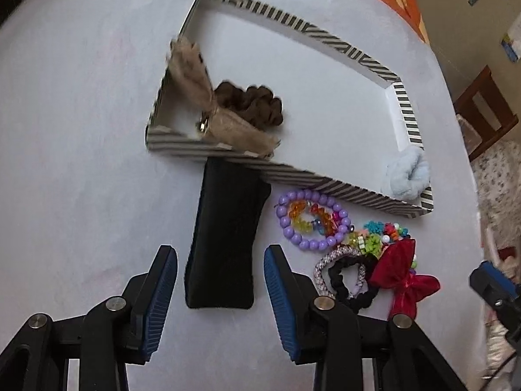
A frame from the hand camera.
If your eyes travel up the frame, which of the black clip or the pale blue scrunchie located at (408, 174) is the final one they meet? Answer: the pale blue scrunchie
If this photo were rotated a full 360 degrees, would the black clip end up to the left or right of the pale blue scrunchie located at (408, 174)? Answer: left
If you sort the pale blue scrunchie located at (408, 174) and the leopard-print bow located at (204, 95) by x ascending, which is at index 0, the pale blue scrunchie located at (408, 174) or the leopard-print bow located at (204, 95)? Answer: the leopard-print bow
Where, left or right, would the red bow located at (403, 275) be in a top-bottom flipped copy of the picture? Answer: right
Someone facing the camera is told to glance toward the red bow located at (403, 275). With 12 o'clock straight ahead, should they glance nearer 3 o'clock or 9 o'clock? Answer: 9 o'clock
